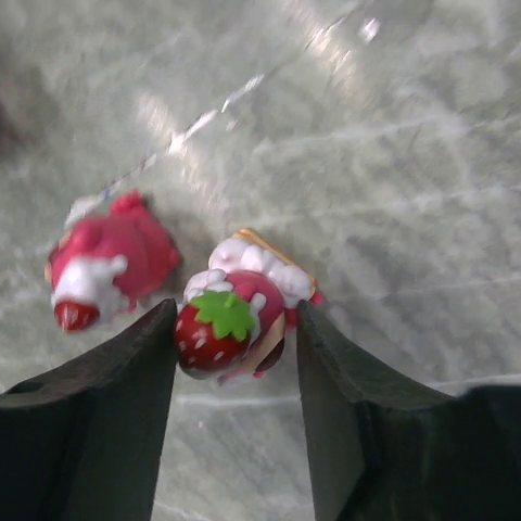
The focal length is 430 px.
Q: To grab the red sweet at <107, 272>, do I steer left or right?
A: left
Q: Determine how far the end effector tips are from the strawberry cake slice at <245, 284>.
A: 1.8 centimeters
